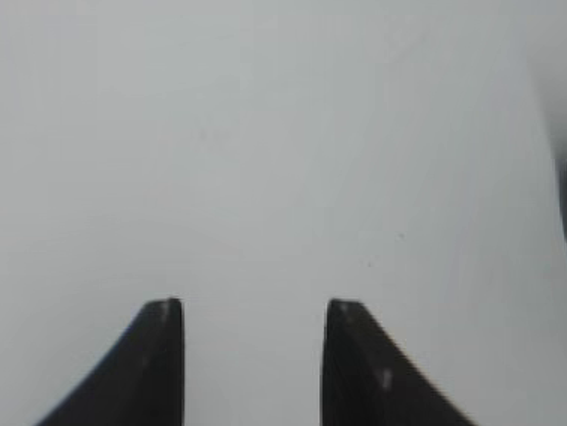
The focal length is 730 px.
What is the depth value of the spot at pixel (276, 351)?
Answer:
34.5 cm.
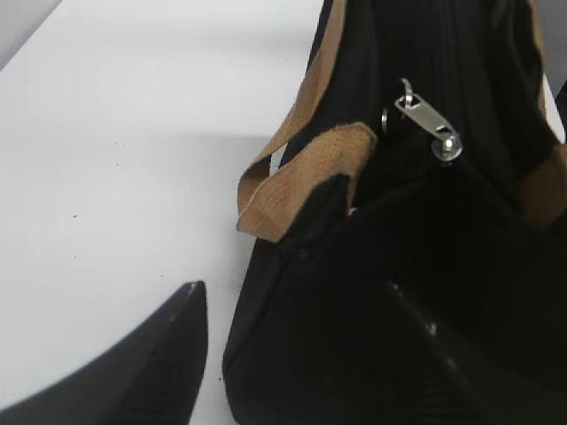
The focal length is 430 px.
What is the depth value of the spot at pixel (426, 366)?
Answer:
8.3 cm.
